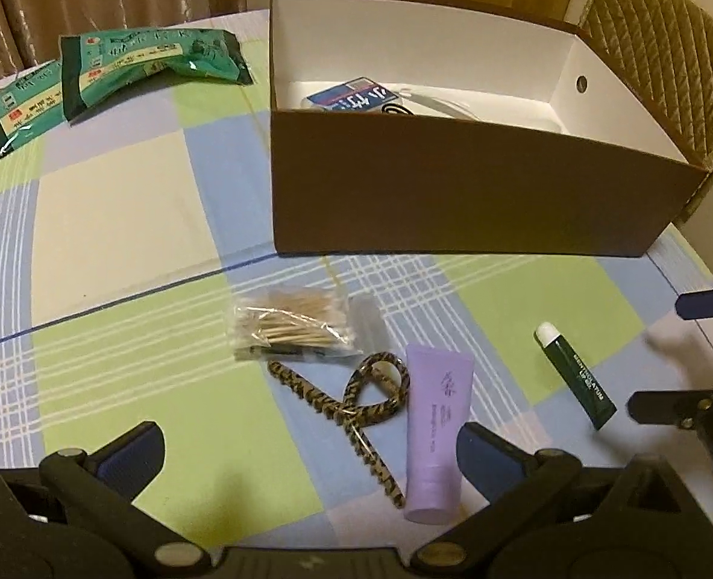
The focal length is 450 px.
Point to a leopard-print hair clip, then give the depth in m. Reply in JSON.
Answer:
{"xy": [355, 409], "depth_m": 0.235}

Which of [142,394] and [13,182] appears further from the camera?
[13,182]

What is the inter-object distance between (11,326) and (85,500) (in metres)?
0.264

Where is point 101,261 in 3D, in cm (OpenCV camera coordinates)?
(-18.4, -2.3, 28.8)

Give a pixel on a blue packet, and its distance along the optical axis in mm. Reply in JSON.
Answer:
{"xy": [351, 96], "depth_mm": 385}

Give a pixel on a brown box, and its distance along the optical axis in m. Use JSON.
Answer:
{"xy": [471, 199], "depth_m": 0.283}

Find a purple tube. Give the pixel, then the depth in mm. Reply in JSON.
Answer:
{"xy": [437, 434], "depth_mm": 229}

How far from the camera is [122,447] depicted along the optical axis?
9.7cm

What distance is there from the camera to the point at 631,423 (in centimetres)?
26.9

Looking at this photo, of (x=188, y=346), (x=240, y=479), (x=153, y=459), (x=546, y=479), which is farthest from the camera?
(x=188, y=346)

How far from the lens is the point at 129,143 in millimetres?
365

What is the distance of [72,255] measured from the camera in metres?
0.287

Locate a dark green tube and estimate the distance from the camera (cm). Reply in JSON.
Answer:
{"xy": [576, 376], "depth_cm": 27.3}

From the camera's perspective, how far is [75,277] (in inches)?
10.89

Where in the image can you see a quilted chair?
(675, 59)

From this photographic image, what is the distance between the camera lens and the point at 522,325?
0.305 m

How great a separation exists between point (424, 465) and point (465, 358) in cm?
8.6

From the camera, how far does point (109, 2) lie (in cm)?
93.6

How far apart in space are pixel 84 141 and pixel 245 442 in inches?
13.12

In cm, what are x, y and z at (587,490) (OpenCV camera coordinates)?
(5.1, 4.2, 8.0)

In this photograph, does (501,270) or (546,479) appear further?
(501,270)

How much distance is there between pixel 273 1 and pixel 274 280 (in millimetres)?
264

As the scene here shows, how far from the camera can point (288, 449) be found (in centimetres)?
23.5
